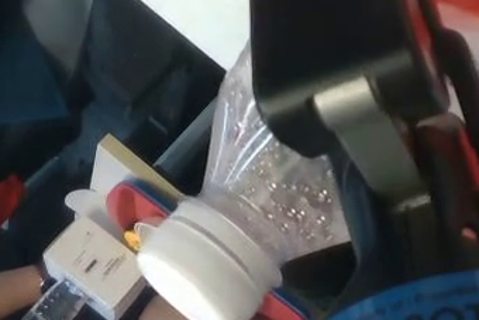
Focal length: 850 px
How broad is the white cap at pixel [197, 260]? 3.2cm
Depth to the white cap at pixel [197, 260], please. 20.2cm
